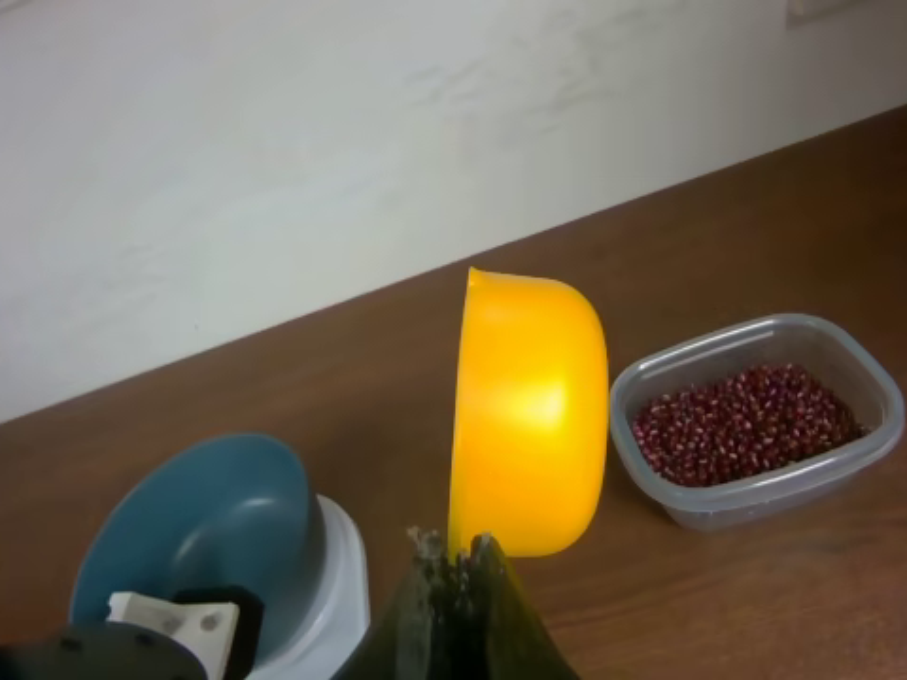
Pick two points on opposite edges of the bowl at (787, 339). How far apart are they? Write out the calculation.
Actual size ≈ 16.3 cm
Opposite edges: (624, 462), (888, 374)
Size in pixels = sqrt((888 - 624)^2 + (462 - 374)^2) = 278 px
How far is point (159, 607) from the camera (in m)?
0.296
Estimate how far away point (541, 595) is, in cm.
40.5
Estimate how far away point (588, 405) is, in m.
0.112
